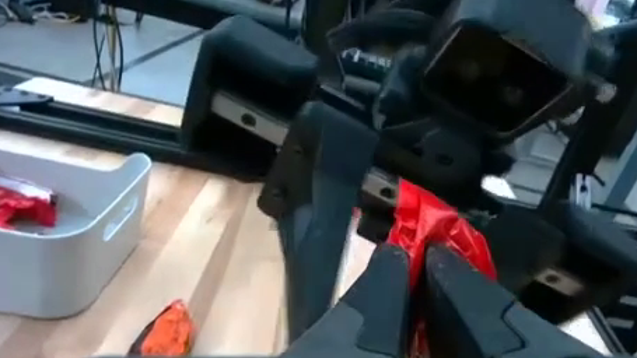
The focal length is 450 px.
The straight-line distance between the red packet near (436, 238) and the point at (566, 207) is 9 cm.
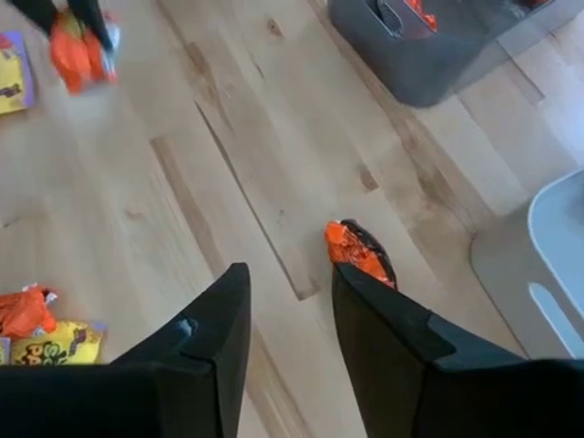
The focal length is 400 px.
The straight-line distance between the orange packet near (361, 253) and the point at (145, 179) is 16 cm.
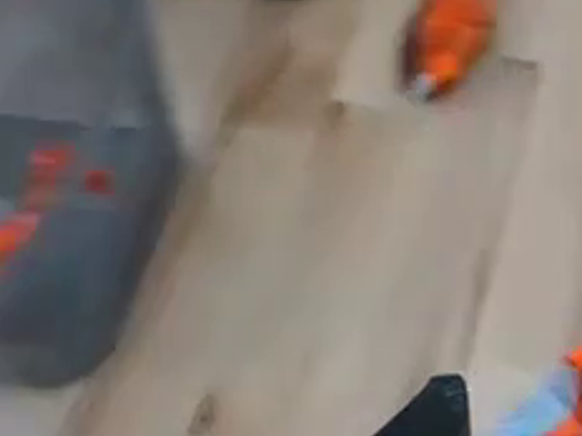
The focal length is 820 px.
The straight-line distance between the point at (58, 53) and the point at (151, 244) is 9 cm.
